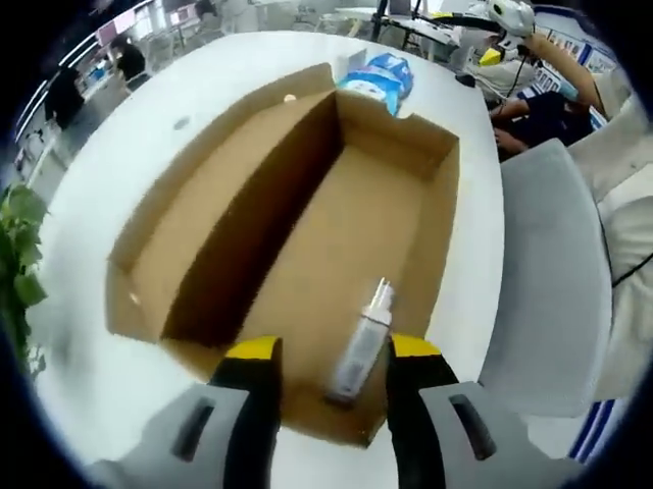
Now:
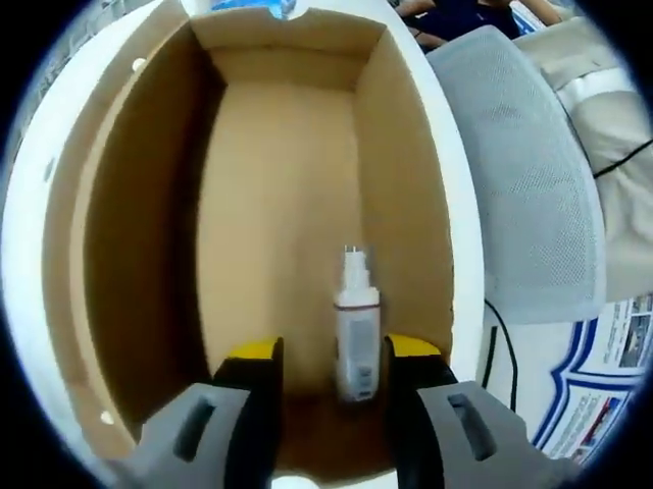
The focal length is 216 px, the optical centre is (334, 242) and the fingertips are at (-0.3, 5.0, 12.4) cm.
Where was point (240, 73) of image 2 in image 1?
[357, 142]
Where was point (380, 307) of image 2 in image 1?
[388, 327]
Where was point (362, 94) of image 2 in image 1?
[433, 185]
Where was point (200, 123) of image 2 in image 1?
[317, 172]
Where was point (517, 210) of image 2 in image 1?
[538, 309]
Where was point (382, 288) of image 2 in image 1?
[396, 317]
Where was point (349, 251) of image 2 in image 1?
[384, 283]
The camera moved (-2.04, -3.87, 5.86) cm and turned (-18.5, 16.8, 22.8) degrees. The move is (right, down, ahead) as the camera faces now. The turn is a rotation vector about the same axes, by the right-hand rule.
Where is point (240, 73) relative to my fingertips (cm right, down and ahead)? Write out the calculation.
Same point in image 1: (357, 142)
Lens distortion: too large to triangulate
Depth by eye ≈ 13.6 cm
Right of the camera ≈ -8.5 cm
Down from the camera ≈ -15.3 cm
Offset = (right, down, depth) - fingertips = (-8.5, -15.3, 13.6) - (-0.3, 5.0, 12.4) = (-8.2, -20.3, 1.2) cm
Between the fingers? no
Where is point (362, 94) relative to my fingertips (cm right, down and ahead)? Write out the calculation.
Same point in image 1: (433, 185)
Lens distortion: too large to triangulate
Depth by eye ≈ 15.6 cm
Right of the camera ≈ 2.5 cm
Down from the camera ≈ -13.1 cm
Offset = (right, down, depth) - fingertips = (2.5, -13.1, 15.6) - (-0.3, 5.0, 12.4) = (2.8, -18.1, 3.2) cm
Between the fingers? no
